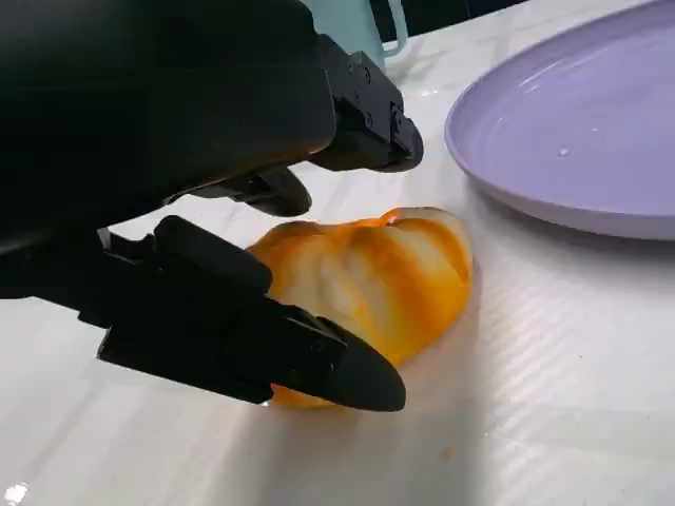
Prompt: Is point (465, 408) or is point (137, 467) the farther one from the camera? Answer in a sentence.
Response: Point (137, 467) lies farther out.

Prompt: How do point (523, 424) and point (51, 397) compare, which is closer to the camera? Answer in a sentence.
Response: Point (523, 424) is the nearer one.

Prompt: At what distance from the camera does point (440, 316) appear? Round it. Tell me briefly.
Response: Somewhere near 14 centimetres.

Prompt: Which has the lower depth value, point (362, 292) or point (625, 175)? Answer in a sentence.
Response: The nearer one is point (362, 292).

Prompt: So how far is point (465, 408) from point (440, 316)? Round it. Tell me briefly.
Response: Best guess: 3 centimetres.

